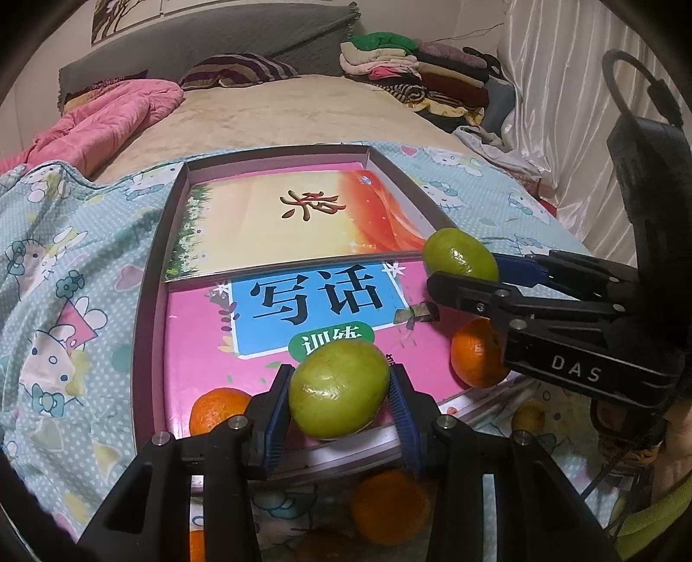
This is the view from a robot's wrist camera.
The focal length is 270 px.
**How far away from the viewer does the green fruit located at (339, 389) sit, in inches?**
About 3.7 inches

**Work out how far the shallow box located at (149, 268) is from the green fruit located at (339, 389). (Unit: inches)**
About 5.6 inches

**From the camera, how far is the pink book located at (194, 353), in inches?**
About 5.4 inches

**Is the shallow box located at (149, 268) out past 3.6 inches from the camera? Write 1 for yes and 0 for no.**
1

